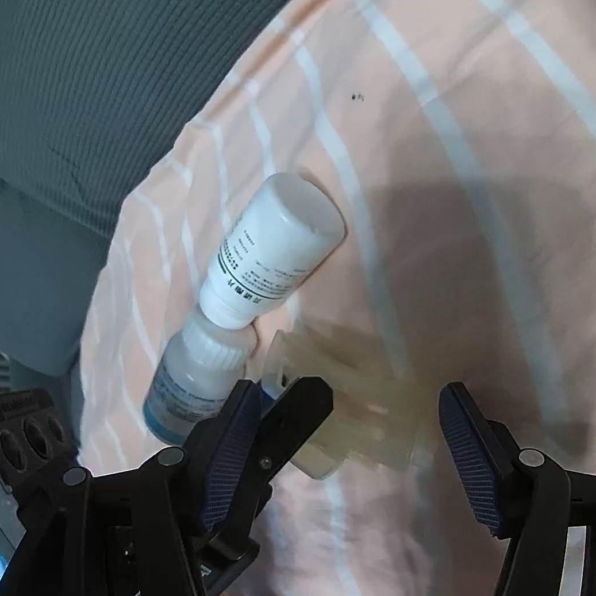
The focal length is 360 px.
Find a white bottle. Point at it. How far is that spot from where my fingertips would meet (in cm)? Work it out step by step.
Where the fingertips would meet: at (352, 394), depth ≈ 12.9 cm
White bottle: at (289, 225), depth ≈ 12.7 cm
Ahead = object depth − fingertip depth = 12.7 − 12.9 = -0.2 cm
Right of the fingertips ≈ -2.3 cm
Down from the fingertips ≈ -6.2 cm
Straight-line distance = √(ahead² + right² + down²) = √((-0.2)² + (-2.3)² + (-6.2)²) = 6.6 cm
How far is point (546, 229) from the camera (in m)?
0.095
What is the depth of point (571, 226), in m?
0.090
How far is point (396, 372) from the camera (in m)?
0.128
